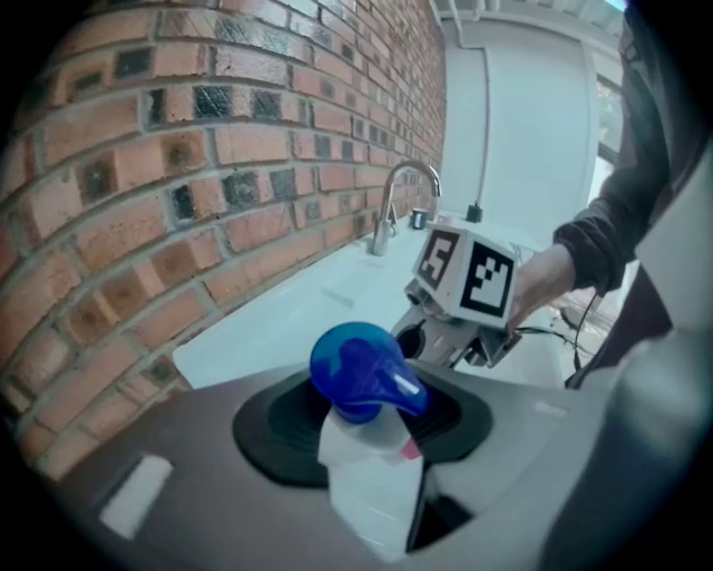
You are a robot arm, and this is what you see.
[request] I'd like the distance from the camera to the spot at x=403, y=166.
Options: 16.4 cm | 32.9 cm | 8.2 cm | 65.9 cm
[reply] 32.9 cm
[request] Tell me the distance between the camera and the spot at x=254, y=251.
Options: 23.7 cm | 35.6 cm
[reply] 23.7 cm
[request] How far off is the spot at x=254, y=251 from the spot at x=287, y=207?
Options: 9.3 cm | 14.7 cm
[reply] 9.3 cm
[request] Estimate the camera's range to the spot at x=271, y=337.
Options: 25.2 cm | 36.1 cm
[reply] 25.2 cm
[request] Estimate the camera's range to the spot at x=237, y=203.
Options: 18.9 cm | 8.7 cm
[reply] 18.9 cm
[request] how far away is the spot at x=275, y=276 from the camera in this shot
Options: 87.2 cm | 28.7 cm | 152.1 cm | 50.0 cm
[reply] 28.7 cm
